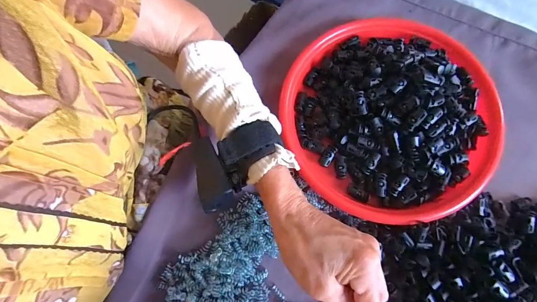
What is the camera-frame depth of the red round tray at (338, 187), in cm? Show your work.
Edge pixels: (280, 120), (504, 120)
True size parallel to the image plane ≈ 26.8 cm
Apparent size = 504 - 280 = 224 px
Focal length ≈ 290 px
Depth = focal length · true size / apparent size = 290 · 26.8 / 224 = 34.7 cm
